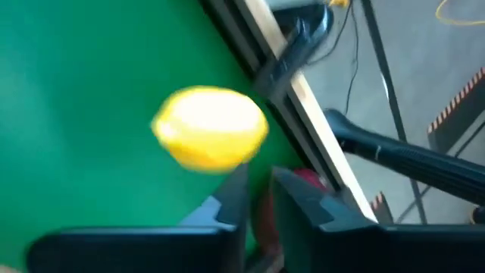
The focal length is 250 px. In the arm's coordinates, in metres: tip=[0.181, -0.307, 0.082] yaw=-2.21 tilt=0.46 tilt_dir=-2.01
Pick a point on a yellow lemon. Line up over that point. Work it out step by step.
Yellow lemon: pixel (209, 124)
Going straight down, the gripper lands at: (227, 149)
Gap right in the picture: about -0.009 m
Gap up in the picture: about 0.016 m
Picture right, in the arm's axes = (cos(yaw), sin(yaw)) = (cos(-2.21), sin(-2.21)) = (-0.597, -0.803)
Picture up, in the arm's axes = (-sin(yaw), cos(yaw)) = (0.803, -0.597)
Move = gap right * picture right + gap up * picture up = -0.009 * (-0.597, -0.803) + 0.016 * (0.803, -0.597) = (0.018, -0.002) m
Target = tip + move = (0.181, -0.307) + (0.018, -0.002) = (0.199, -0.309) m
Length of the move = sqrt(0.018^2 + (-0.002)^2) = 0.018 m
Lined up already (within 0.02 m)? 0.018 < 0.02, so yes
